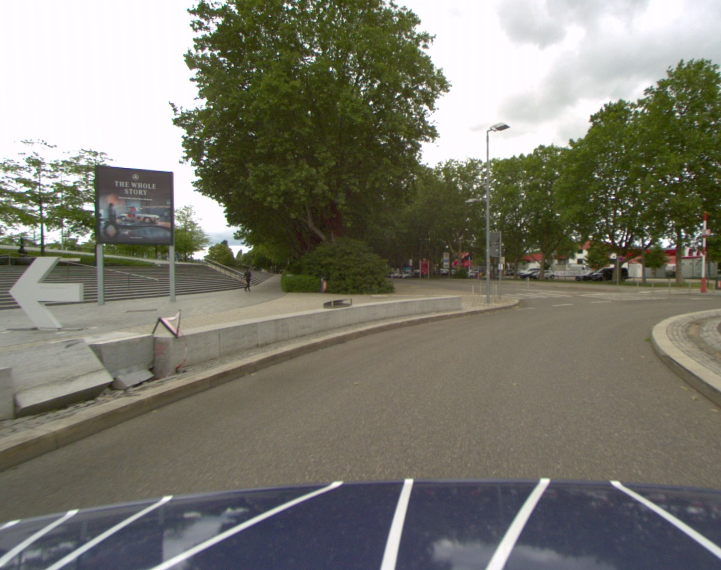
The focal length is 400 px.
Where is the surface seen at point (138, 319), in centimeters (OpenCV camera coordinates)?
(-704, 110, 1412)

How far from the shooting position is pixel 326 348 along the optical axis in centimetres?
907

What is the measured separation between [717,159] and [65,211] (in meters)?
54.7

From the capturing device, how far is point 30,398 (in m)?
4.77

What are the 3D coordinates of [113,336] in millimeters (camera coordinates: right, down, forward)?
(-5702, 1218, 10336)

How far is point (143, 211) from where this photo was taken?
2061 centimetres

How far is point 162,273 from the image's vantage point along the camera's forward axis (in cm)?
3809

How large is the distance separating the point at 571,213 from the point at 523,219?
19.5 meters

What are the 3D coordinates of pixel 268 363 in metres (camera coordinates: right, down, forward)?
(-1.56, 1.41, 7.49)

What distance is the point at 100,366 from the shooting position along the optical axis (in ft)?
19.0

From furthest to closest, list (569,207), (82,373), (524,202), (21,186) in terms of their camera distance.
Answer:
(524,202), (569,207), (21,186), (82,373)

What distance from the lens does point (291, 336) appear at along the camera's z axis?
9.19 m

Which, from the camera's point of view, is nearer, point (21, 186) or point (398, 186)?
point (398, 186)

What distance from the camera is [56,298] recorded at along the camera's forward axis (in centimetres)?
1057

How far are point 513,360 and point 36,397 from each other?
24.1 feet

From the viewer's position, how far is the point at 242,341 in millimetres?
7850

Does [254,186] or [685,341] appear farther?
[254,186]

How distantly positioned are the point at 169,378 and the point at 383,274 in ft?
71.7

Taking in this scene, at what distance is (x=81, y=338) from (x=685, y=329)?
609 inches

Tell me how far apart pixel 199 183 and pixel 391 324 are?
77.6 ft

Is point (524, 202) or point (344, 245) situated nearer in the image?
point (344, 245)

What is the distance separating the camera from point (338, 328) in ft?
35.5

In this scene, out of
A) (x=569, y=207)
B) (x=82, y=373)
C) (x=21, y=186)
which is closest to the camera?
(x=82, y=373)
